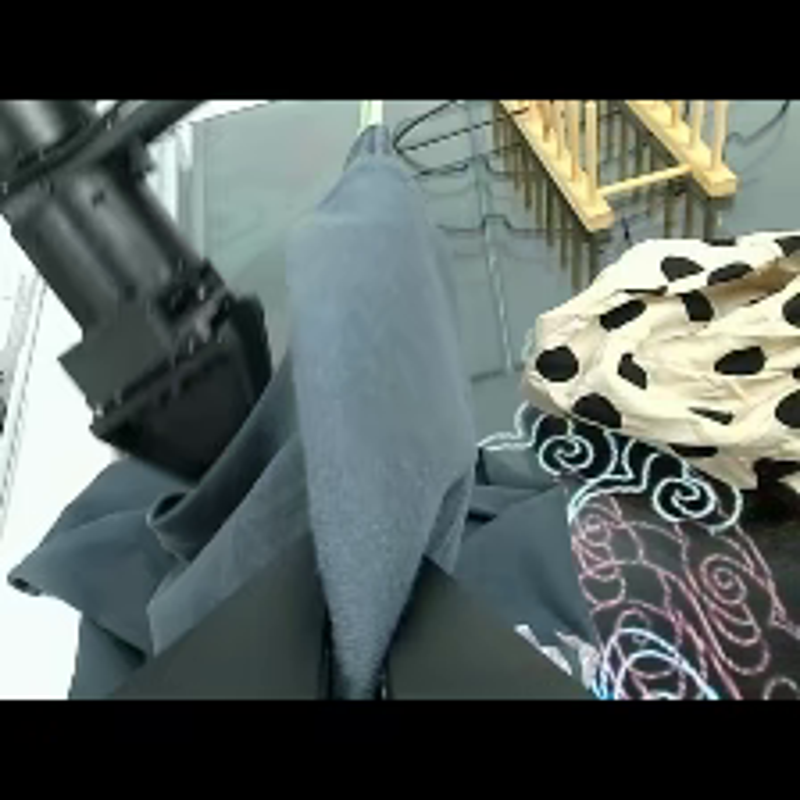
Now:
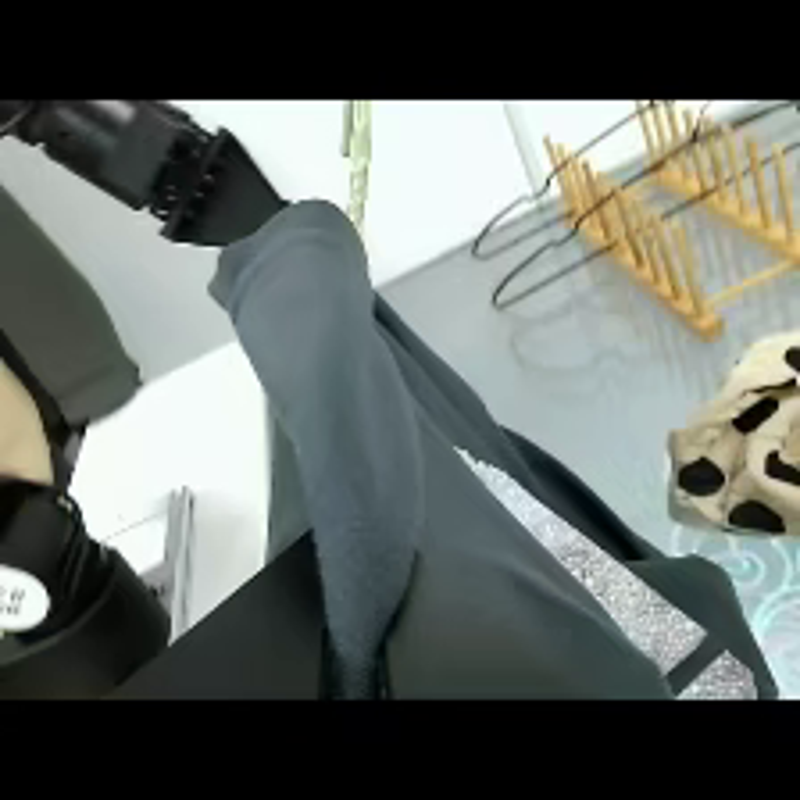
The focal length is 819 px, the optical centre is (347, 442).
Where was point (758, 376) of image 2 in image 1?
[633, 278]
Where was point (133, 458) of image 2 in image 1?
out of view
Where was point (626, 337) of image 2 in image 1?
[517, 208]
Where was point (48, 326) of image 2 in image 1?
out of view
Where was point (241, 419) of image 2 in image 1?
hidden
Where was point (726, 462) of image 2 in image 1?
[584, 354]
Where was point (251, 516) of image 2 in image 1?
hidden
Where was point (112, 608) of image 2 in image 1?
out of view
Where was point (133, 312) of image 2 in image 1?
out of view
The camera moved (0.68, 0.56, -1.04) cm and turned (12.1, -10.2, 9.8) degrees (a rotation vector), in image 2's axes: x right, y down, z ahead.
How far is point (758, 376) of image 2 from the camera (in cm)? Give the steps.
In image 1: (633, 278)
Lens distortion: small
Corrected for the turn = (633, 278) rotated by (-12.1, 10.2, -9.8) degrees = (779, 385)
Disparity in x = 779 - 758 = 21 px
Pixels from centre = 779 - 347 = 432 px
Depth = (focal length * move right - pixels from centre * move ahead) / disparity = (819 * 0.68 - 432 * (-1.04)) / 21 = (556.92 - (-449.28)) / 21 = 1006.2 / 21 = 47.9 cm
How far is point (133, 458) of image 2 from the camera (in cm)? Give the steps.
In image 1: out of view, so can't triangulate
Estimated depth: about 100.8 cm
